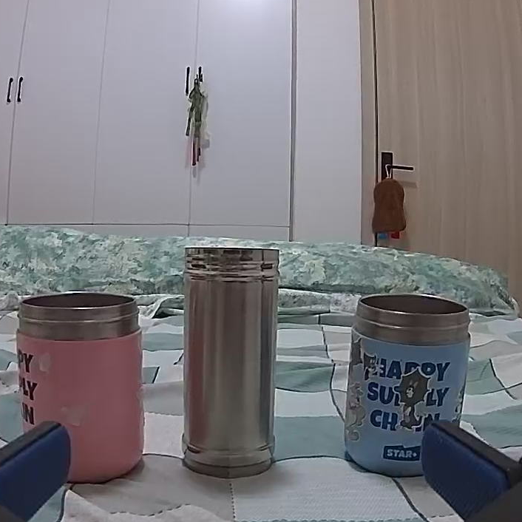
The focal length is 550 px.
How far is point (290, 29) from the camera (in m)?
2.25
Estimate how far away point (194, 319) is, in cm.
34.1
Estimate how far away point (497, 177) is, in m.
2.27
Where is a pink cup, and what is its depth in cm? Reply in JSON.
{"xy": [80, 388], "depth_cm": 30.8}
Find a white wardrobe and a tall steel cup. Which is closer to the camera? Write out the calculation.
White wardrobe: pixel (132, 55), depth ≈ 227.3 cm
Tall steel cup: pixel (230, 362), depth ≈ 33.8 cm
Compare the depths: 33.8 < 227.3
Closer: tall steel cup
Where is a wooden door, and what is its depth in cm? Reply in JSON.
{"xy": [450, 129], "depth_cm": 226.1}
